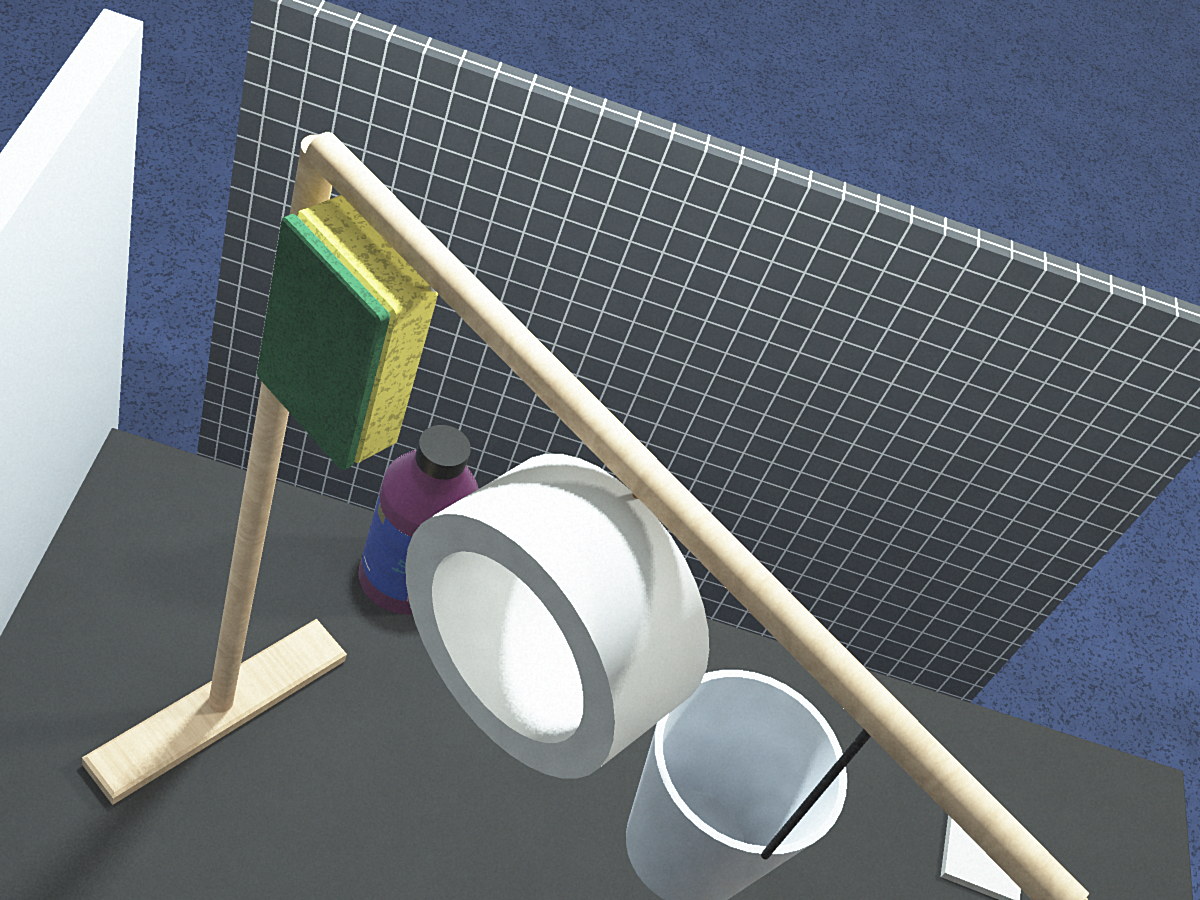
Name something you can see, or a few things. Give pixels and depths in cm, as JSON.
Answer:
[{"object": "cup", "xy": [732, 785], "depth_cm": 65.6}, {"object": "sponge", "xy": [343, 330], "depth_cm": 57.3}]

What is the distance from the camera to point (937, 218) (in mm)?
1129

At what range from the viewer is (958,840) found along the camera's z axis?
0.982m

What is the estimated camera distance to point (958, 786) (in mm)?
476

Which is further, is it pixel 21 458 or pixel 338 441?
pixel 21 458

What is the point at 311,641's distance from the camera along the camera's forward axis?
93.8cm

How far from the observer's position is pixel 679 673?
53.4cm

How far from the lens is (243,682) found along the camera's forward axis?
90.9 centimetres

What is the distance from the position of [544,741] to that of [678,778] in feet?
0.396

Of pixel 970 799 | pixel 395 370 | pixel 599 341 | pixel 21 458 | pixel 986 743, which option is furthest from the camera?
pixel 599 341

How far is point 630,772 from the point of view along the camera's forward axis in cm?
95.6

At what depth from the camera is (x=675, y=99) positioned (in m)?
2.802

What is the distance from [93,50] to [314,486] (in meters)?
0.743

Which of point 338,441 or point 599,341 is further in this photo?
point 599,341

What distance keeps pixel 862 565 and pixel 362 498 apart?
1.531ft

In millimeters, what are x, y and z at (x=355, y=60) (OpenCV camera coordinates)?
(-172, -274, 1100)

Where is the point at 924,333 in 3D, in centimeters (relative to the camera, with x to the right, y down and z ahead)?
(24.7, -8.9, 119.1)

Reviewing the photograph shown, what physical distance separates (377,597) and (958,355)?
500 mm
